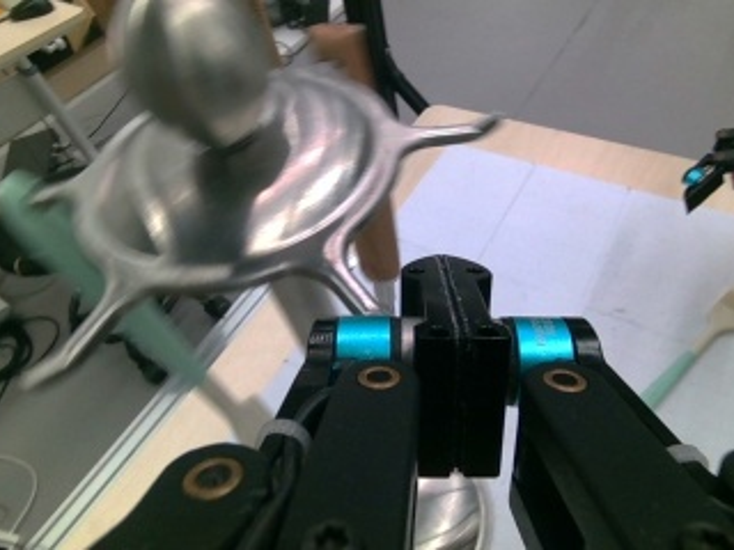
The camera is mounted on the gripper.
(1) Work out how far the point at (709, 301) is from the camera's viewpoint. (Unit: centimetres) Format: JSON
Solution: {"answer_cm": 49.5}
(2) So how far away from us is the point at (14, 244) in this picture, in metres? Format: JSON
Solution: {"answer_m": 1.071}
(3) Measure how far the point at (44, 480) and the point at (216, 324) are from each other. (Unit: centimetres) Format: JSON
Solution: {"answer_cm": 53.0}
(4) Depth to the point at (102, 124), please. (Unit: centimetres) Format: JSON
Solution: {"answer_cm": 211.6}
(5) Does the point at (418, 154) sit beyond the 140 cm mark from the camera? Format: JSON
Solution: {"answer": false}
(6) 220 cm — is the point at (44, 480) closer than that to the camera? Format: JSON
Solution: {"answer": true}
